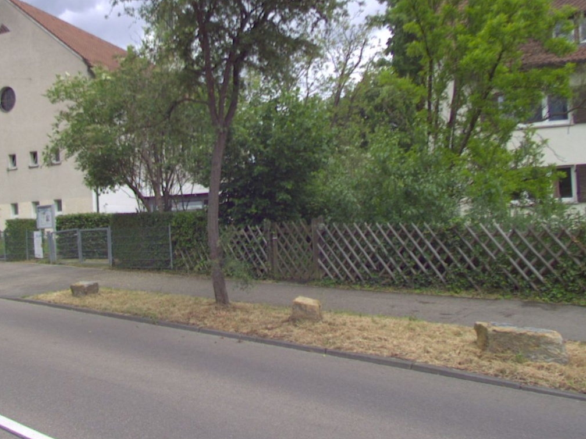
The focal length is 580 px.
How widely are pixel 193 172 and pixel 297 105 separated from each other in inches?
138

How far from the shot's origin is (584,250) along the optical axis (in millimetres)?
9193

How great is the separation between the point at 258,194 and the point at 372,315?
5.00 metres

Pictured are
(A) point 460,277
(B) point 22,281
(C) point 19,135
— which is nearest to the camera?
(A) point 460,277

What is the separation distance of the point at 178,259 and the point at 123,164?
116 inches

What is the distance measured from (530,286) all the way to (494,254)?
689 millimetres

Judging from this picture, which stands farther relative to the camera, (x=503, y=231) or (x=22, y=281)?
(x=22, y=281)

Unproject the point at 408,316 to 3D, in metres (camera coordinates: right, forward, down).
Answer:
(1.59, 8.58, 1.33)

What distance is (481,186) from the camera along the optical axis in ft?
38.0

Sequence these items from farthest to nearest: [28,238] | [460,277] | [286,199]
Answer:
[28,238]
[286,199]
[460,277]

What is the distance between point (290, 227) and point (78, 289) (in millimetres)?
4820

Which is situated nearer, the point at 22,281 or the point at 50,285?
the point at 50,285

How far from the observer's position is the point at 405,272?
1078cm

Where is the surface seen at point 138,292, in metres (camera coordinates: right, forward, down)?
(-3.13, 11.46, 1.44)

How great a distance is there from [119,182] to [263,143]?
4.12 meters

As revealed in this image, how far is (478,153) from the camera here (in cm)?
1507

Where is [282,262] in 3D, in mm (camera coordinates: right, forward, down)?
(-254, 12866, 921)

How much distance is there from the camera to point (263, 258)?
12.5 meters

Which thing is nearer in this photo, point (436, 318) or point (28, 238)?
point (436, 318)

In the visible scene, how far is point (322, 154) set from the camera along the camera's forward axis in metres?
13.5

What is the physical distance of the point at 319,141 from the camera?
40.9 feet

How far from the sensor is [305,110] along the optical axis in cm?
1248

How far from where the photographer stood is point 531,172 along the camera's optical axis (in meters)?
16.4
